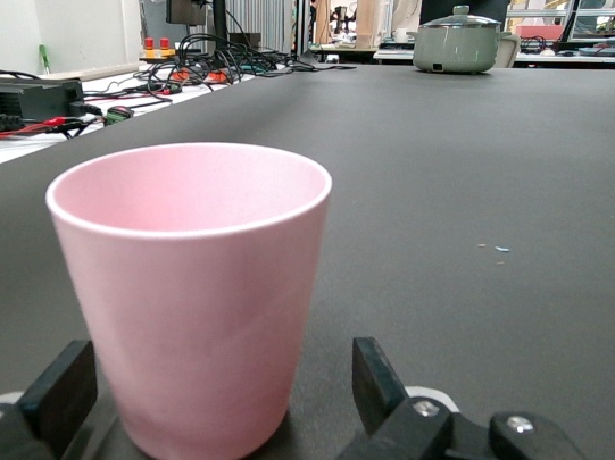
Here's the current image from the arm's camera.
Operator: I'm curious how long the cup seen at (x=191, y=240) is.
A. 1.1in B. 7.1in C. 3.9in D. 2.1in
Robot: C. 3.9in
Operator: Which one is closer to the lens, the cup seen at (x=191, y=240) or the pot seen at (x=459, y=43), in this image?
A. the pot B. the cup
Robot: B. the cup
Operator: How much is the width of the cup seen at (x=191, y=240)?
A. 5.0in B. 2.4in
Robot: B. 2.4in
